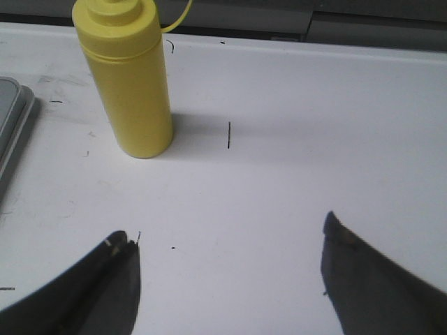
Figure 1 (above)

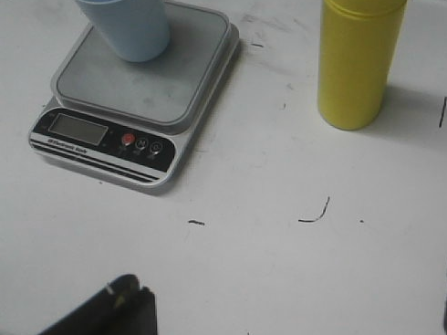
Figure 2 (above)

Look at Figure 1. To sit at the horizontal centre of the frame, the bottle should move right.
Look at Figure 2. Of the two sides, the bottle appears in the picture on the right.
